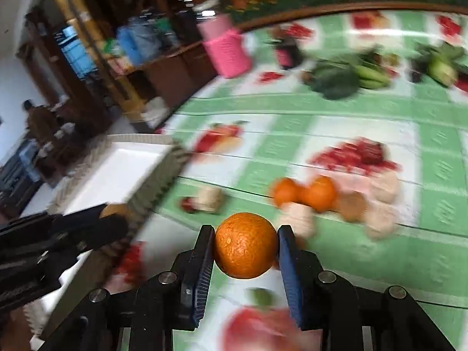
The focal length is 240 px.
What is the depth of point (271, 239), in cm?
11.0
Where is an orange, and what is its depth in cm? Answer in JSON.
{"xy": [246, 245], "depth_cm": 10.5}
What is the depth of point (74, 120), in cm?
319.6
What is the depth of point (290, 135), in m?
0.294
